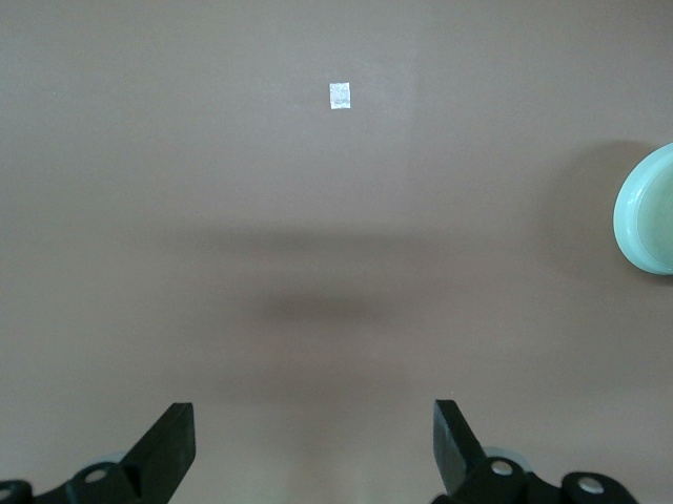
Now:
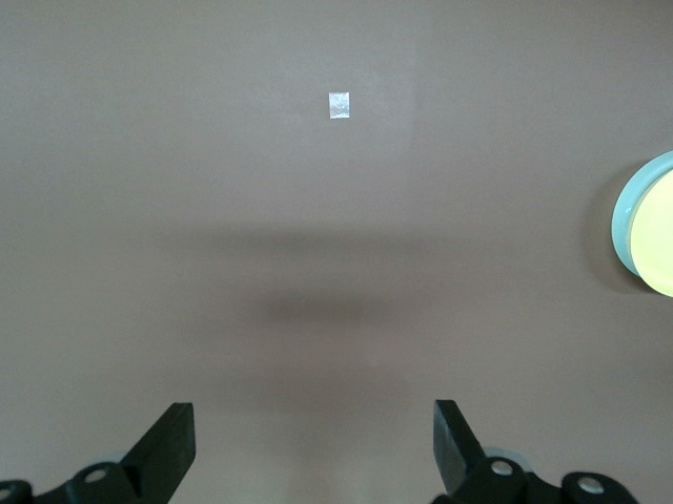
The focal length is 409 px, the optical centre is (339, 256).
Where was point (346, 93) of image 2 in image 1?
[347, 84]
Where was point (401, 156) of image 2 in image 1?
[402, 148]
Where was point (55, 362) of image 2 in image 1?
[53, 355]
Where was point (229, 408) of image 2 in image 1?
[229, 403]
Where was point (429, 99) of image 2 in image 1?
[430, 89]
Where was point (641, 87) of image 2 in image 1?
[644, 78]
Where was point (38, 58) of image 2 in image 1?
[36, 47]
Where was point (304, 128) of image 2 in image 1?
[304, 119]
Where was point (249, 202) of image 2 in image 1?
[249, 193]
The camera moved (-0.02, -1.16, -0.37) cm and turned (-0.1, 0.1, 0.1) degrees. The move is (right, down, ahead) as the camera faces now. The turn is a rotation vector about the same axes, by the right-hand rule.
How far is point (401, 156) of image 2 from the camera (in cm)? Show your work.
Match in image 1: (402, 148)
Lens distortion: small
Corrected for the turn = (402, 148) rotated by (0.1, -0.1, -0.1) degrees = (401, 147)
Shift in y = 147 - 156 = -9 px, too small to triangulate
Depth ≈ 50.8 cm
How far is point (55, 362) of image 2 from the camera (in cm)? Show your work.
Match in image 1: (53, 355)
Lens distortion: small
Corrected for the turn = (53, 355) rotated by (0.1, -0.1, -0.1) degrees = (52, 355)
Shift in y = 355 - 362 = -7 px, too small to triangulate
Depth ≈ 57.3 cm
